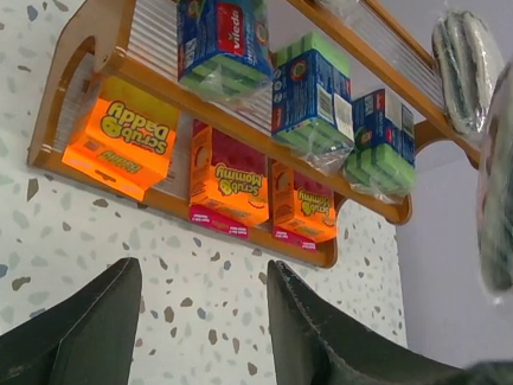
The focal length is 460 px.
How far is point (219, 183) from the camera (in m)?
0.576
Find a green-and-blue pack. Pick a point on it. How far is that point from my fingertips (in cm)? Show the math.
Where the fingertips would meet: at (202, 268), depth ~ 14.8 cm
Green-and-blue pack: at (224, 58), depth ~ 40.9 cm
Ahead = object depth - fingertip depth = 40.9 - 14.8 = 26.1 cm
Right of the fingertips ~ 0.5 cm
Down from the fingertips ~ -14.3 cm
Distance = sqrt(ahead**2 + right**2 + down**2) = sqrt(26.1**2 + 0.5**2 + (-14.3)**2) = 29.8 cm
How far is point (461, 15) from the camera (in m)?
0.542
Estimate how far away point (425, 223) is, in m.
0.984
